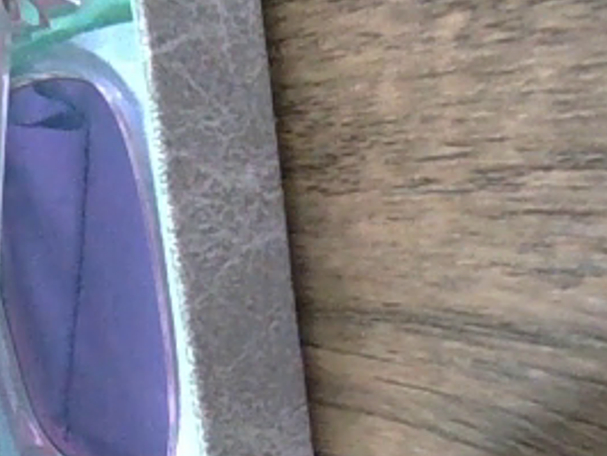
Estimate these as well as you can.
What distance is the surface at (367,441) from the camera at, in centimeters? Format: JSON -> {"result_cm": 9.1}
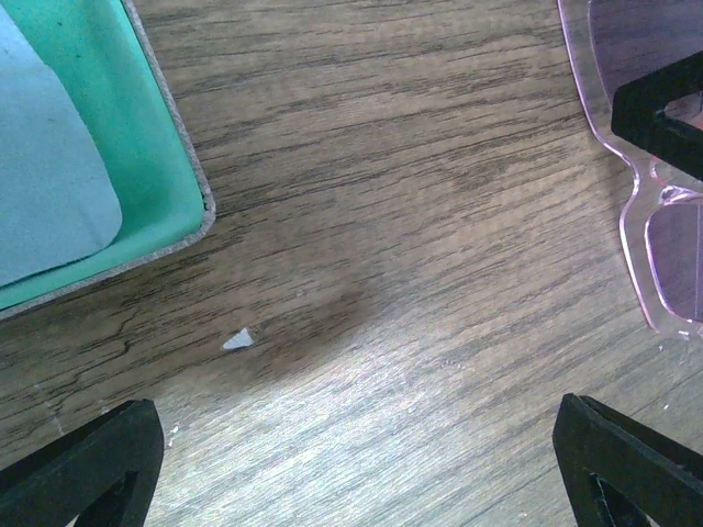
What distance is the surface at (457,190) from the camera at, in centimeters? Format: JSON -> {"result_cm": 13.7}
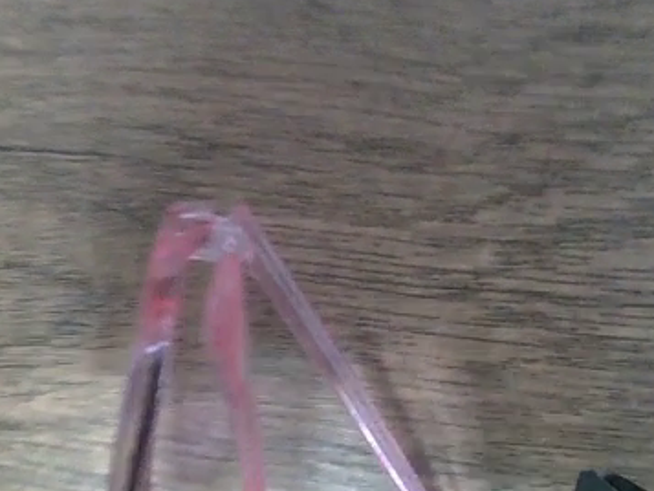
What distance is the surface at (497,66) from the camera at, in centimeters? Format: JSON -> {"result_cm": 10.4}
